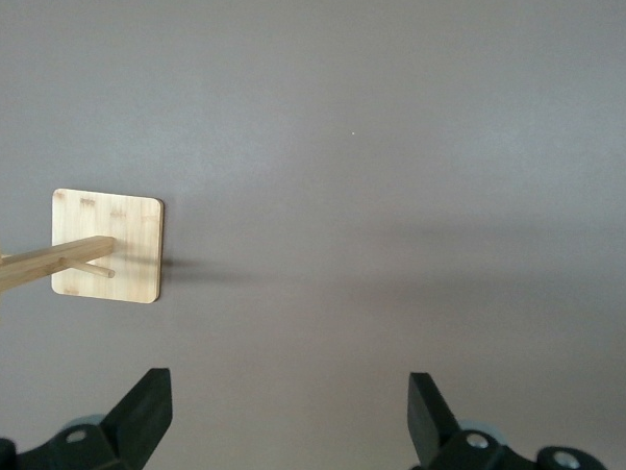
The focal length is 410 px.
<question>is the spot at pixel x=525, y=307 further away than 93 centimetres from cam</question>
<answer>No.</answer>
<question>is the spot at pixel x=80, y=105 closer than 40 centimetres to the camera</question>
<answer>No.</answer>
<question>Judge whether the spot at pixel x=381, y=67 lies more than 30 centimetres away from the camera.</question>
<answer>Yes.</answer>
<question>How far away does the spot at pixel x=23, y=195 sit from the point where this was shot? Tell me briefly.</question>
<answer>The spot at pixel x=23, y=195 sits about 60.4 centimetres away.</answer>
